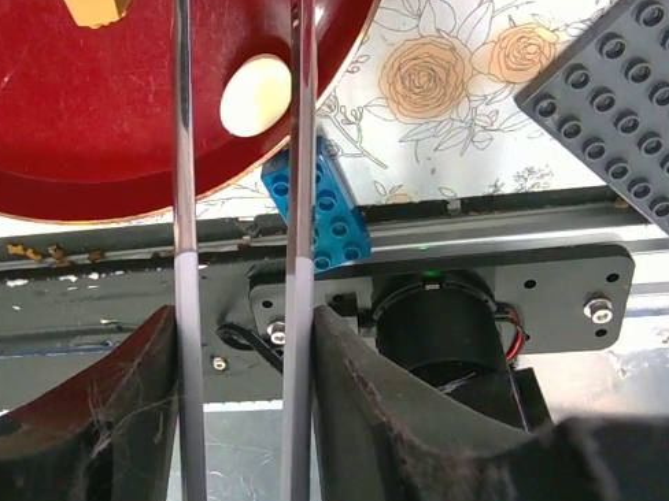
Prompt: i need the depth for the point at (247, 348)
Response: Roughly 36.1 cm.

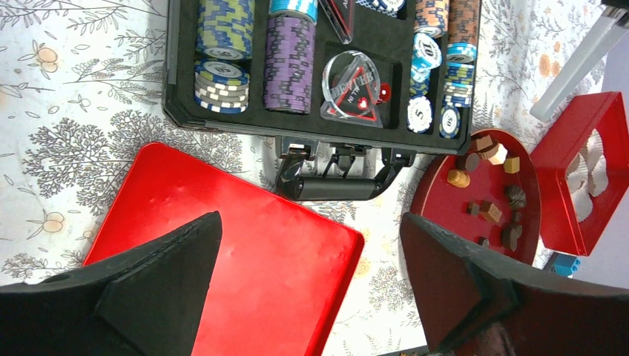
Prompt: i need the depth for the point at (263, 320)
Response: Roughly 32.1 cm.

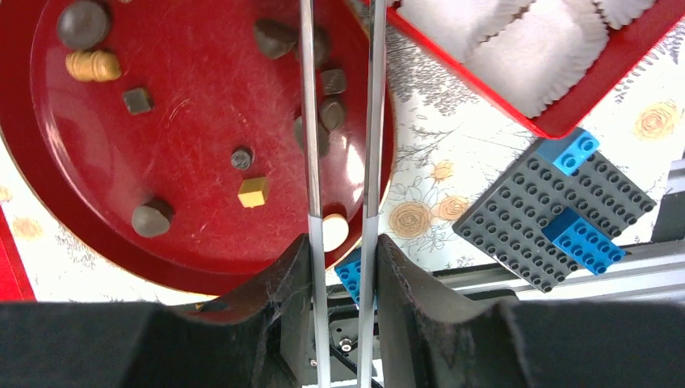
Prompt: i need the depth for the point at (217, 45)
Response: Roughly 25.7 cm.

